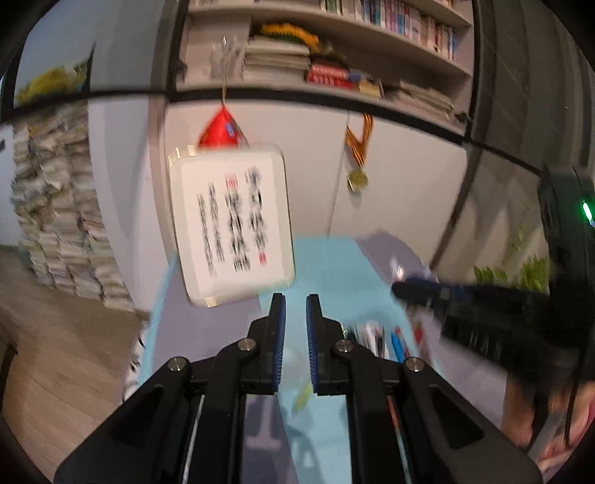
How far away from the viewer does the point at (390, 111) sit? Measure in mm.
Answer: 579 mm
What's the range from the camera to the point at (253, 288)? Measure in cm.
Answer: 37.0 cm
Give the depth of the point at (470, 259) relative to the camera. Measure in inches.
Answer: 30.2 in
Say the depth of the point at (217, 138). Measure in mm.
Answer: 461 mm
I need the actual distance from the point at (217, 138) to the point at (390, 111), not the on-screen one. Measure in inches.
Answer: 20.1 in
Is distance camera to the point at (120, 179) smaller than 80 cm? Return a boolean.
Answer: true
